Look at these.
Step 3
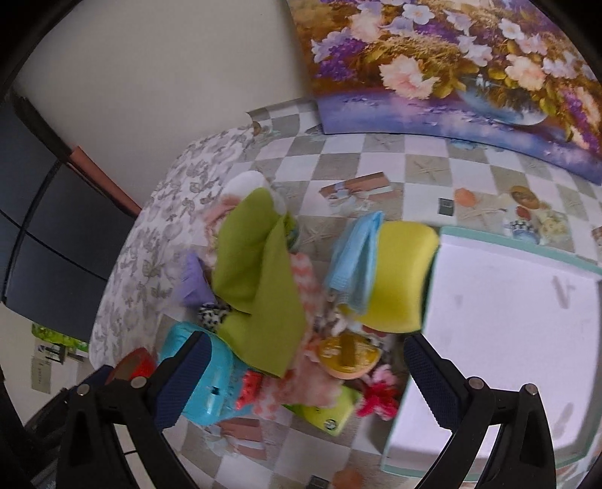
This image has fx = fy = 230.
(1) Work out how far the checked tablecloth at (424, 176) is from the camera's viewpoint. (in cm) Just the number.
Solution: 25.8
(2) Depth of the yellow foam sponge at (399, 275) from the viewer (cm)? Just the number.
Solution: 17.4
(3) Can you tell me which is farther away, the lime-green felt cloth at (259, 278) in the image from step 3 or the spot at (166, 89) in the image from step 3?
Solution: spot at (166, 89) in the image from step 3
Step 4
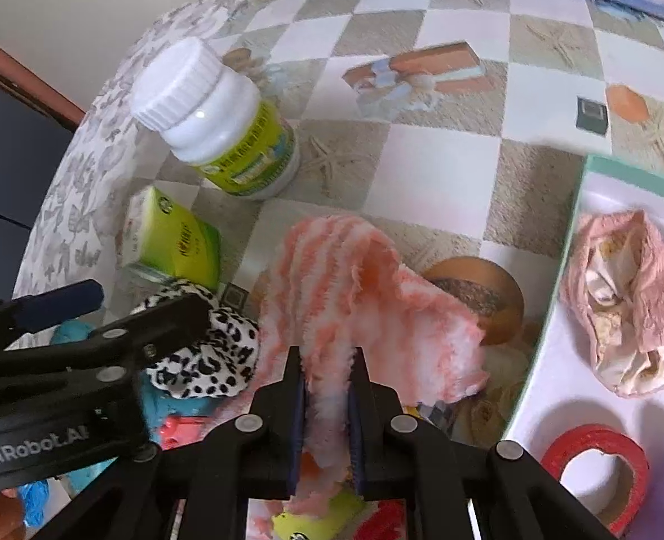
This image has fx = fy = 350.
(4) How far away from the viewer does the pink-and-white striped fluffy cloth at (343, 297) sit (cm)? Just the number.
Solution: 11.2
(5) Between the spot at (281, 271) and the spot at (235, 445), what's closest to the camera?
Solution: spot at (235, 445)
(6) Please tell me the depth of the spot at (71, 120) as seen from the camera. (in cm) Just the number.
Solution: 105.2
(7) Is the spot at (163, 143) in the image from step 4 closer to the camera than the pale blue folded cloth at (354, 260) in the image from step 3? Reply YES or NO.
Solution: NO
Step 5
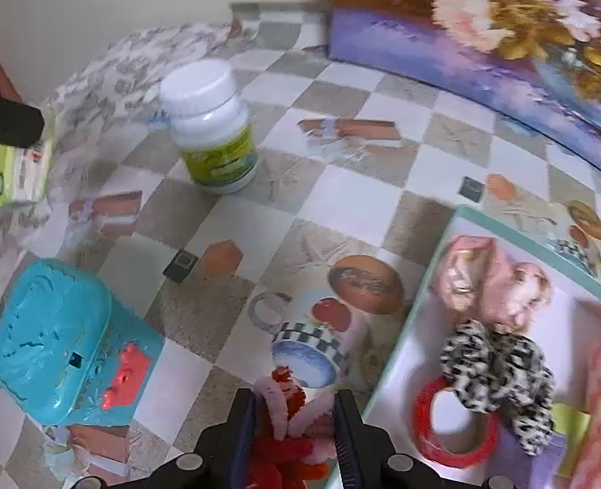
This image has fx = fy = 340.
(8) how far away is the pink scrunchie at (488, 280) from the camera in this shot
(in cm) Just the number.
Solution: 17.9
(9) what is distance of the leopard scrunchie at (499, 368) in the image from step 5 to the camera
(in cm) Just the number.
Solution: 14.3
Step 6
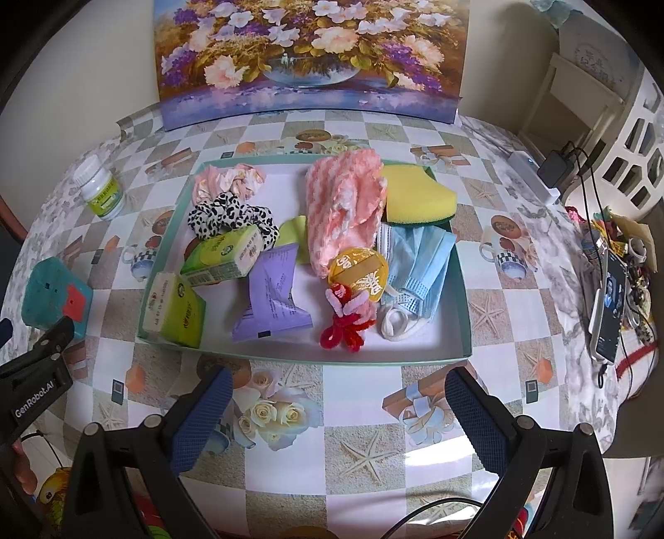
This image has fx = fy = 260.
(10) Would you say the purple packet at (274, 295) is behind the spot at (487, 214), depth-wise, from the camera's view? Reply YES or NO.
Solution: NO
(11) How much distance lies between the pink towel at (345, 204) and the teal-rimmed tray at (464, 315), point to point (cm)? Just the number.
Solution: 13.8
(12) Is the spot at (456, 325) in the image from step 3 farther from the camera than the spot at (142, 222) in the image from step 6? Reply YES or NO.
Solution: NO
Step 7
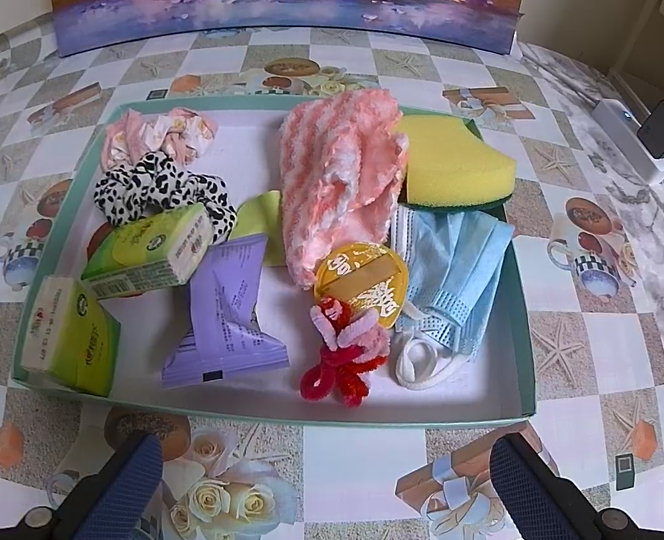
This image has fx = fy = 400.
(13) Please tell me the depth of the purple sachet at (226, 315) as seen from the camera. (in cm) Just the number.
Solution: 17.9
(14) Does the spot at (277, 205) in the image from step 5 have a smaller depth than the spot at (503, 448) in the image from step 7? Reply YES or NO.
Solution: NO
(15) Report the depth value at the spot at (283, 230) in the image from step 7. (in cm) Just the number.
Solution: 23.0
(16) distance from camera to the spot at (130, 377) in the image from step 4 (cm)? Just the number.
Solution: 6.8
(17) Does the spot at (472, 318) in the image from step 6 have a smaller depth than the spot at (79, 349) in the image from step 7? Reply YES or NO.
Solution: NO
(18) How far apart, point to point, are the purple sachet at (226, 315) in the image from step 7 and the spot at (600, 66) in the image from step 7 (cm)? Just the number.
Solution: 70.9
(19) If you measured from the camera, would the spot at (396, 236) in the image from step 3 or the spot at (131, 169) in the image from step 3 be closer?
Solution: spot at (396, 236) in the image from step 3
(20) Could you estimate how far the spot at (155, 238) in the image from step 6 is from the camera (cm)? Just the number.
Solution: 25.2
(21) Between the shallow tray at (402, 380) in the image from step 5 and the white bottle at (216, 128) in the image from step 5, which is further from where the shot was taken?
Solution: white bottle
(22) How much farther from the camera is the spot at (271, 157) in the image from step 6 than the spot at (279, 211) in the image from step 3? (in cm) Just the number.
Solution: 5.0
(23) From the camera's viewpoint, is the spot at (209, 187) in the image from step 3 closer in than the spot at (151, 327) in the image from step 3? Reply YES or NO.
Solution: NO
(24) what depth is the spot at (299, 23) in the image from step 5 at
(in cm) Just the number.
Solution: 40.2
